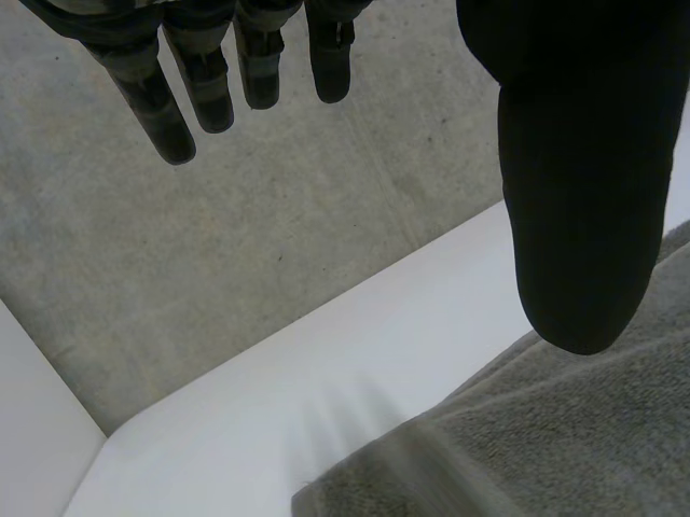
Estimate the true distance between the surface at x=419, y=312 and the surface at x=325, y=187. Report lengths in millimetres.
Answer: 270 millimetres
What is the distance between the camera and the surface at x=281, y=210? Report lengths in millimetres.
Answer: 657 millimetres
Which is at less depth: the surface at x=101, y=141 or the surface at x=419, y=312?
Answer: the surface at x=419, y=312
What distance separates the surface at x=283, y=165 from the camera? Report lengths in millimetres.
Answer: 648 millimetres
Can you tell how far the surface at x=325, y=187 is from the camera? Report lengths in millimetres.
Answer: 668 millimetres
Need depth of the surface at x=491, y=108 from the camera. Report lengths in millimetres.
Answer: 717 millimetres
